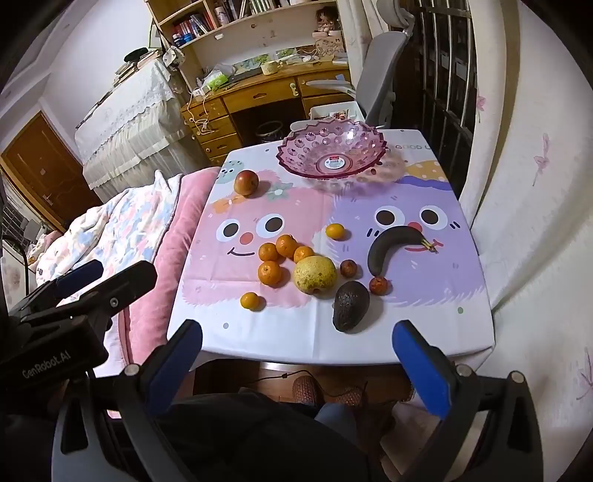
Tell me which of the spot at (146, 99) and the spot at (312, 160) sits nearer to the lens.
spot at (312, 160)
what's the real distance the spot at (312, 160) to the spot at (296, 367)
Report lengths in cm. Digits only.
87.1
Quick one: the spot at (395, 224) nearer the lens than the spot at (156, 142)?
yep
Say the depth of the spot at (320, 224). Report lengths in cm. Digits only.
48.4
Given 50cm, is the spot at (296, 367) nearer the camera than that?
nope
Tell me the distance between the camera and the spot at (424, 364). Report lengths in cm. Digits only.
8.0
